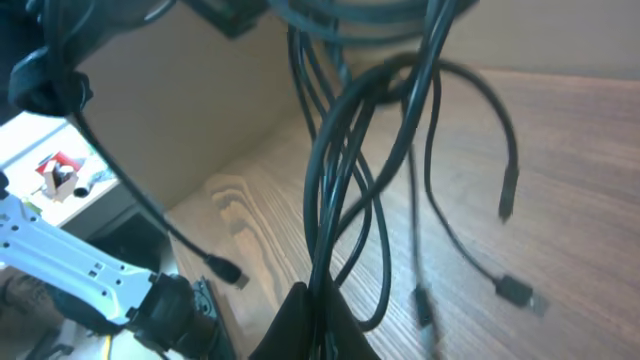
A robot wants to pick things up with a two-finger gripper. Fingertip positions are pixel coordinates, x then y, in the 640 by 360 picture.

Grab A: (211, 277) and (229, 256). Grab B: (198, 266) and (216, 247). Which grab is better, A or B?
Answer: A

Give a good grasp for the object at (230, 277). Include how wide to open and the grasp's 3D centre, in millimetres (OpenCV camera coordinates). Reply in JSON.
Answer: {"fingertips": [[212, 276], [229, 256]], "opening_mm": 49, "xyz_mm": [-187, 171, 632]}

